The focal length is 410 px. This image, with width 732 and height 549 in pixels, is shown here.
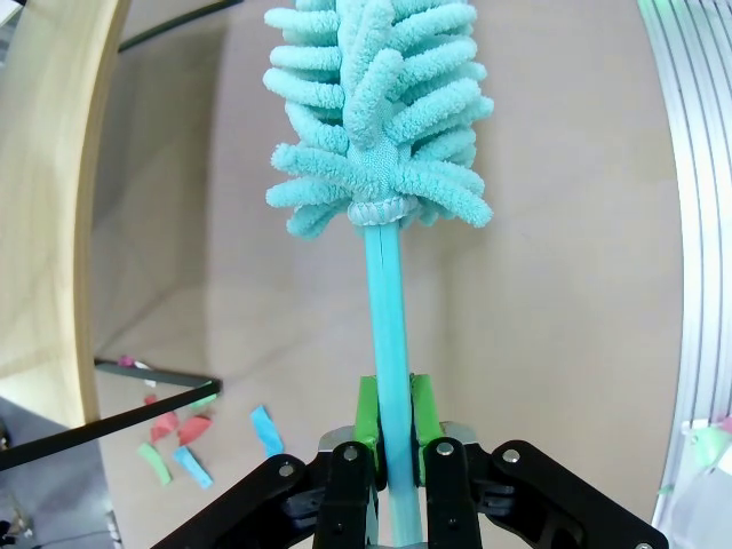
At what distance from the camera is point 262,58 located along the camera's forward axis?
0.353 m

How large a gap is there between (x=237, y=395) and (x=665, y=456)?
382mm

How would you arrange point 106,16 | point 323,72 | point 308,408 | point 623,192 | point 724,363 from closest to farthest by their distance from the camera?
point 323,72 → point 106,16 → point 623,192 → point 308,408 → point 724,363

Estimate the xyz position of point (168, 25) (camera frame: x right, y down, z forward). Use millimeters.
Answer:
(-239, -304, 386)

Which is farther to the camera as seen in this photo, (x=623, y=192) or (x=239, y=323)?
(x=239, y=323)

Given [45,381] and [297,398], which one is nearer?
[45,381]

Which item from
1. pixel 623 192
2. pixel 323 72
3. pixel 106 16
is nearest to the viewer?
pixel 323 72

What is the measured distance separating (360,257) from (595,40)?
0.921 ft

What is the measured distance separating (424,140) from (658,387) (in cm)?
29.6

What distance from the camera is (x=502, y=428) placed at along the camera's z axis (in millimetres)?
299

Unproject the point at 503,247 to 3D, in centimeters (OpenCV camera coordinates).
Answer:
(10.1, -2.5, 30.0)

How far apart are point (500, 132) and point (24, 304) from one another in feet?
1.244

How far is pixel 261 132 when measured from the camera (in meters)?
0.351

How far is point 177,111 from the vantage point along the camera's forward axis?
0.377 m

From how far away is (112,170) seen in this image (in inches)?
15.77

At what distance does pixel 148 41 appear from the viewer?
39.4 centimetres

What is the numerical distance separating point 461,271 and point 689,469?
403 millimetres

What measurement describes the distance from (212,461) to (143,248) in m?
0.226

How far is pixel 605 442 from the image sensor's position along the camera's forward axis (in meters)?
0.278

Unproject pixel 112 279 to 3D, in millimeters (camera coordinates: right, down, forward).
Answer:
(-283, -2, 397)

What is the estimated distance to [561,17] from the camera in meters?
0.284

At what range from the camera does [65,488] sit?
170.5 centimetres
